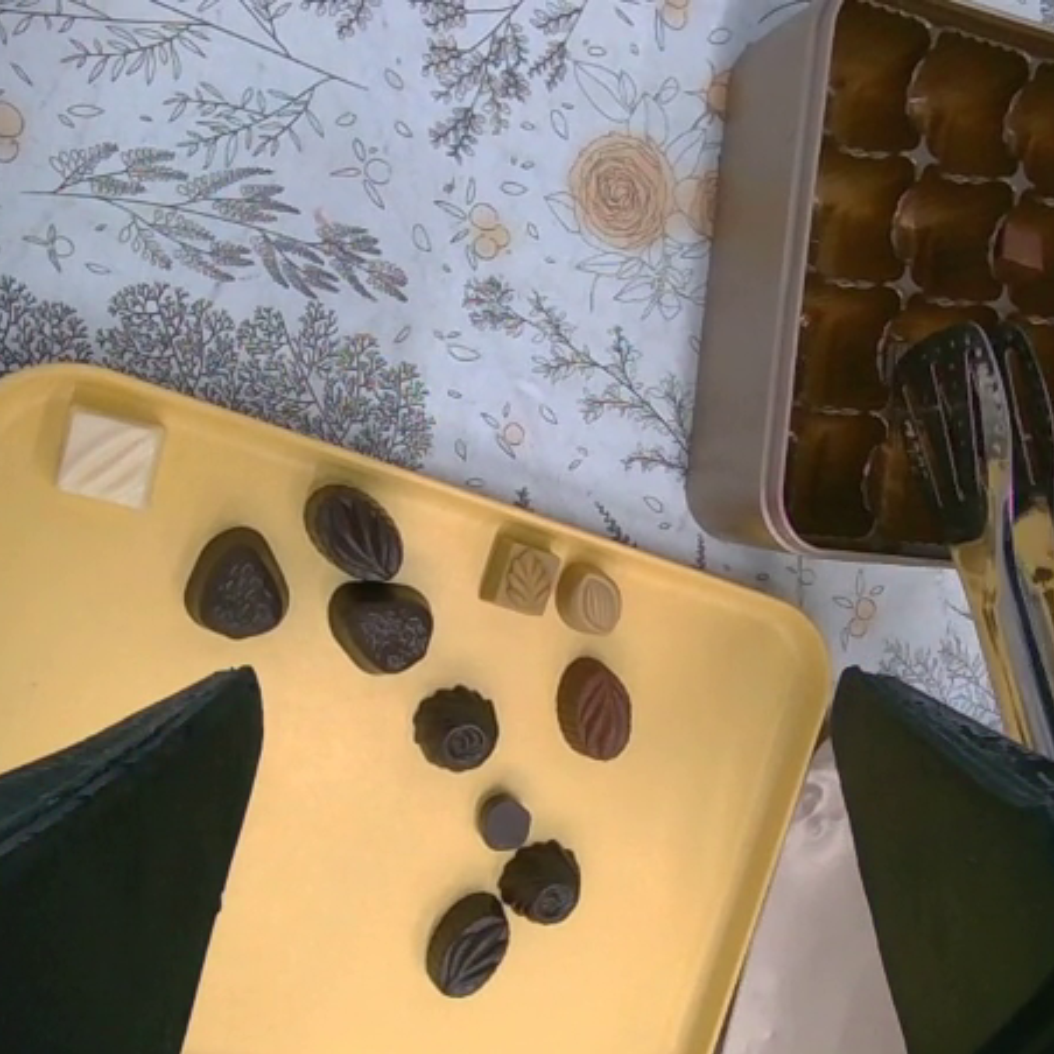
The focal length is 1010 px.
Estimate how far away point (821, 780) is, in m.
0.403
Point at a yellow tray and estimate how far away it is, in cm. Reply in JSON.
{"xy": [43, 635], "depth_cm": 29.7}
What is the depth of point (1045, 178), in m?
0.361
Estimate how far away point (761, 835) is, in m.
0.393
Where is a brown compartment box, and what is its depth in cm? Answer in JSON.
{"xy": [978, 169], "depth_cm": 34.7}
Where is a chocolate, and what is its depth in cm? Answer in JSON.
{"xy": [469, 938], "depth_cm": 34.4}
